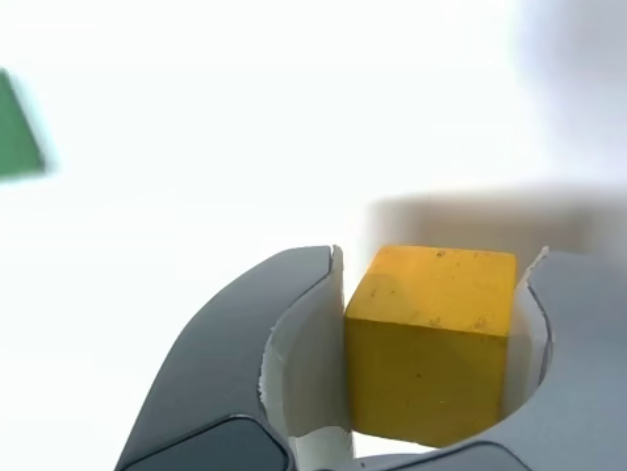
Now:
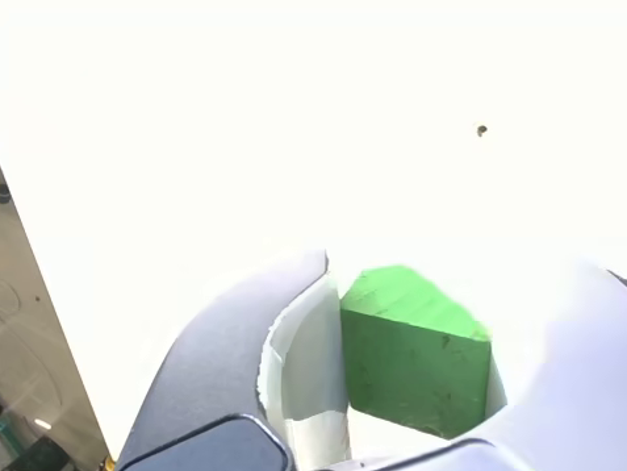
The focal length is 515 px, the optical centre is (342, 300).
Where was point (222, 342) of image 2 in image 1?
moved
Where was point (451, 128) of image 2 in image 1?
out of view
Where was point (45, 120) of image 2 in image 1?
out of view
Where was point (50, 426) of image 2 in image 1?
out of view
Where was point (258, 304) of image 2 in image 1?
moved
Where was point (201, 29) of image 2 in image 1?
out of view
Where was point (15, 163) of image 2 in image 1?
out of view
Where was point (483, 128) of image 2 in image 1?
out of view
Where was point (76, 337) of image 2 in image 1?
out of view
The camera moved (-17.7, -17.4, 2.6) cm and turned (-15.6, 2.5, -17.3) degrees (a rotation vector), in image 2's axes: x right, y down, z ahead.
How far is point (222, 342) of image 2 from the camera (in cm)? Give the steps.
Match in image 1: it moved, so can't triangulate
Depth by eye ≈ 8.6 cm
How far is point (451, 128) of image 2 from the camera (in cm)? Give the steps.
Match in image 1: out of view, so can't triangulate
Depth by eye ≈ 13.1 cm
